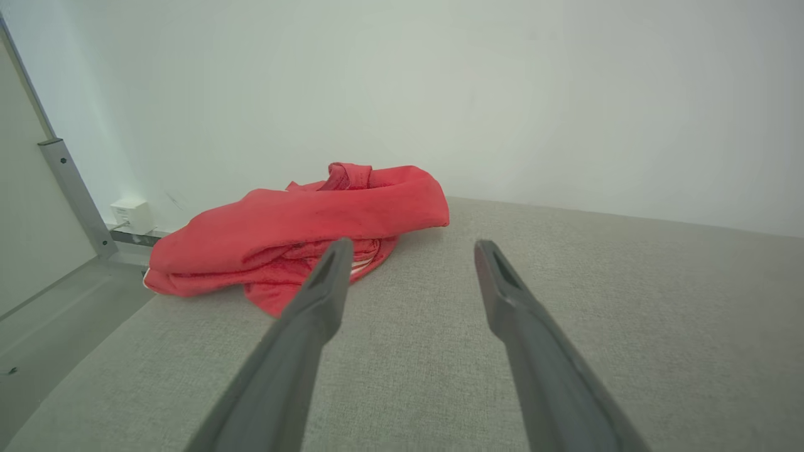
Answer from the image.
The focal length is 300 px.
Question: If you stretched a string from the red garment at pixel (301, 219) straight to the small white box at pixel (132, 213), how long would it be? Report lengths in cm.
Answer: 85.5 cm

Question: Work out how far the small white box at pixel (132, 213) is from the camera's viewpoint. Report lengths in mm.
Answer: 807 mm

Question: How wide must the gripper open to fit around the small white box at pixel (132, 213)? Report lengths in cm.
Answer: 9.8 cm

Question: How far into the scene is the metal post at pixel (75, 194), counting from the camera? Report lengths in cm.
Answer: 69.0 cm

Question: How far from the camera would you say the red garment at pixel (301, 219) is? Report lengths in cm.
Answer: 26.6 cm

